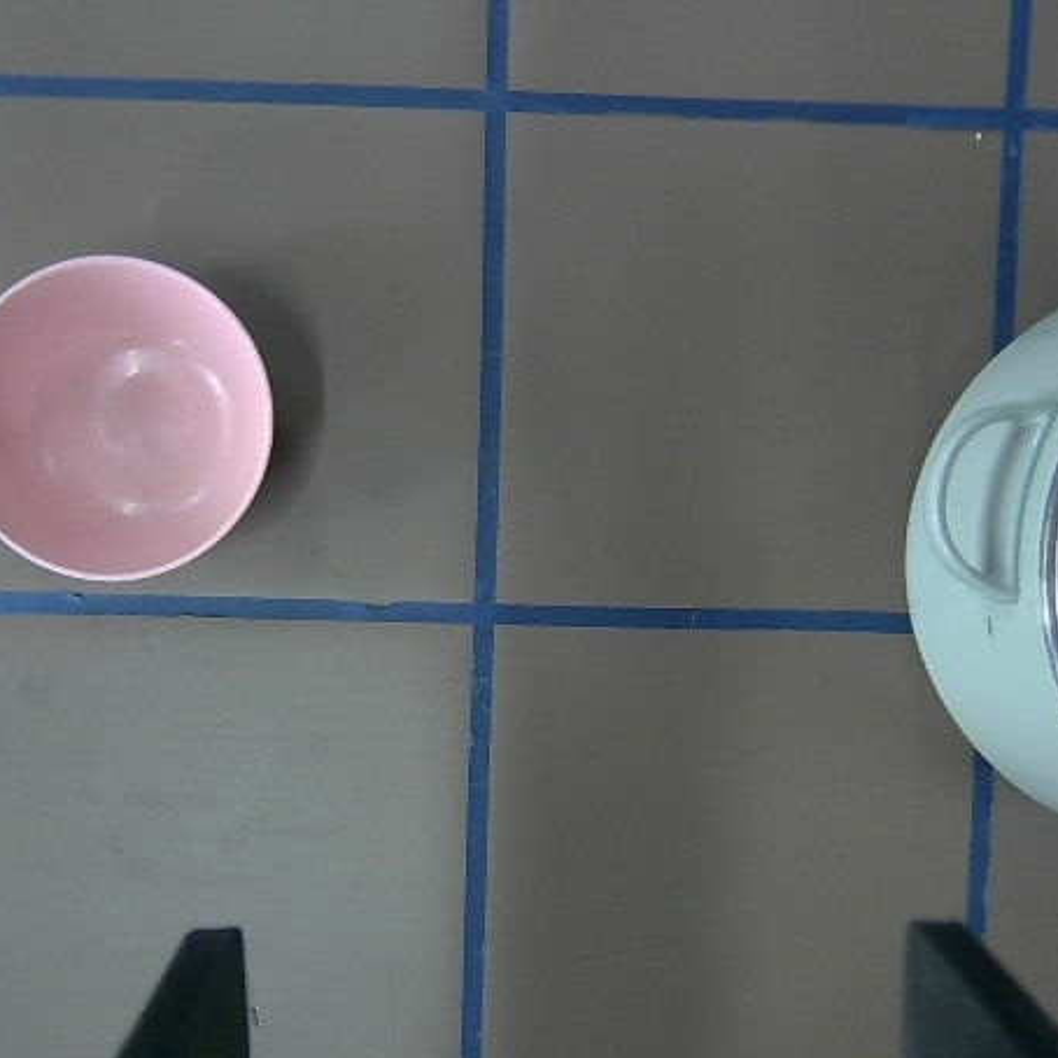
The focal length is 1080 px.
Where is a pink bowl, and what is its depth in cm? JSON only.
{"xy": [108, 418], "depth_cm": 49.6}
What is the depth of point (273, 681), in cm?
50.7
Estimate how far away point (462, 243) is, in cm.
50.3
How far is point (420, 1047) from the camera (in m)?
0.512
